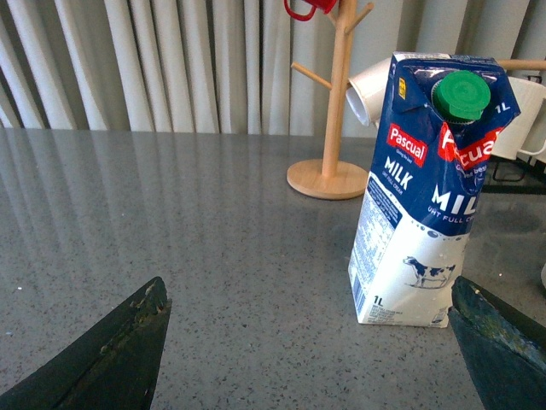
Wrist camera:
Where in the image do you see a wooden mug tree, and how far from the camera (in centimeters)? (x=336, y=110), 45 cm
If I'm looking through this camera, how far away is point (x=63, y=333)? The depth of point (x=63, y=333) is 26 cm.
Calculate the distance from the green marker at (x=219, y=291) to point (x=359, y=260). I can't find the green marker in this picture.
